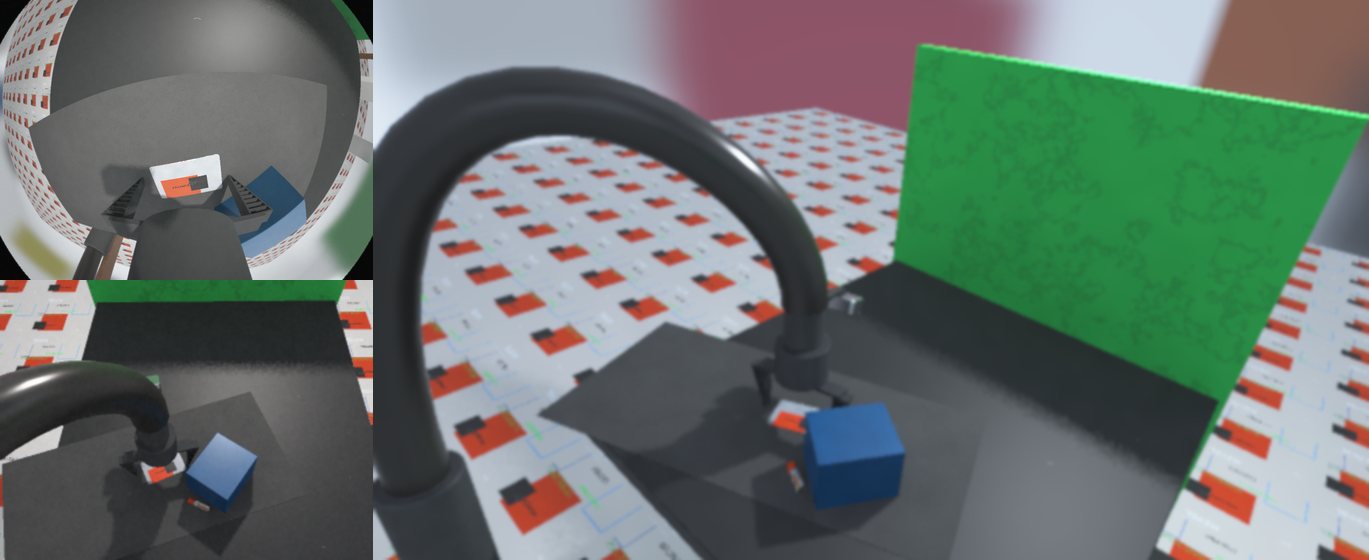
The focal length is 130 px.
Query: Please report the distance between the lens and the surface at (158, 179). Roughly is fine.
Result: roughly 158 millimetres
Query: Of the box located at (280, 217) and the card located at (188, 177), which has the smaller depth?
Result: the box
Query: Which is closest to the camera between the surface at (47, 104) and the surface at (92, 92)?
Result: the surface at (92, 92)
